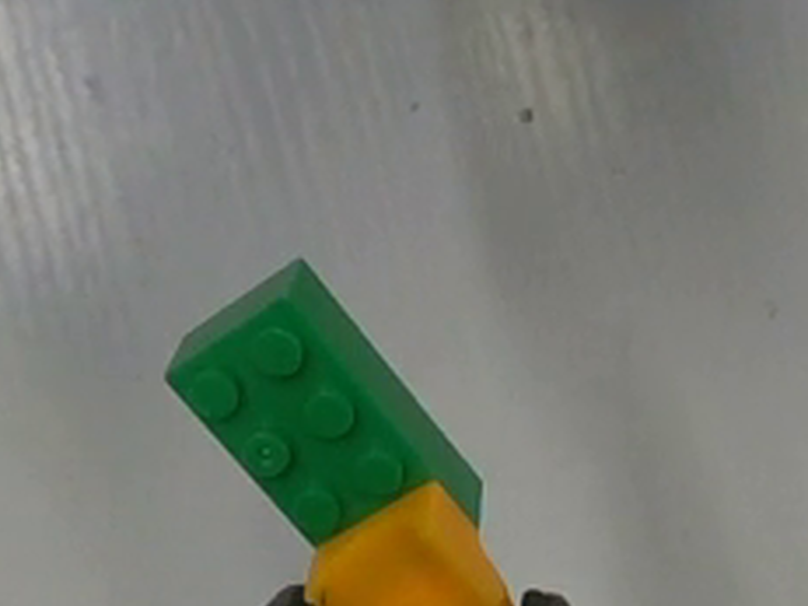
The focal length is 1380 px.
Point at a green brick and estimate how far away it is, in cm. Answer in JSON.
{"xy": [278, 373], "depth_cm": 13.1}
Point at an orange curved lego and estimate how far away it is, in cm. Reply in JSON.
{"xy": [410, 597], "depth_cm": 13.5}
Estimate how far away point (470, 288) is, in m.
0.283
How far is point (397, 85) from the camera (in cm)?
27.8
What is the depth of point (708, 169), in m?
0.281
